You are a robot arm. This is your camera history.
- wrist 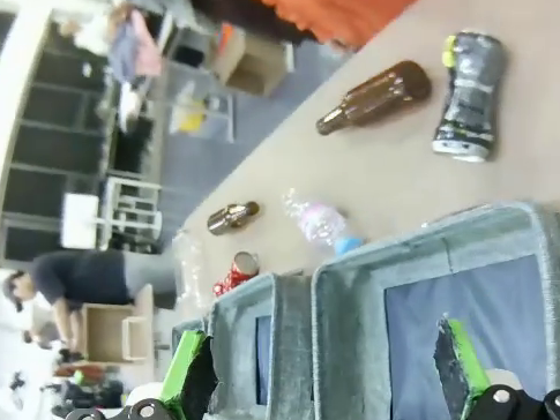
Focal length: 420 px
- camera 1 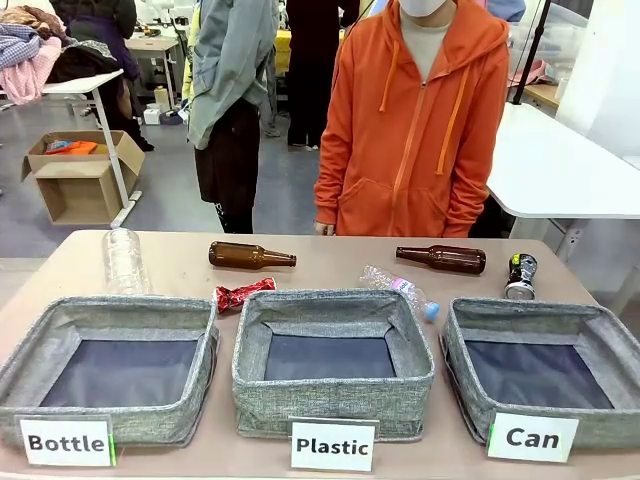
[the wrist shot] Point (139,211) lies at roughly 5.400 meters from the camera.
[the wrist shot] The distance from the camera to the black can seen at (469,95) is 0.371 meters.
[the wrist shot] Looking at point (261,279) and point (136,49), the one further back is point (136,49).
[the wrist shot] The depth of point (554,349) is 0.225 meters.
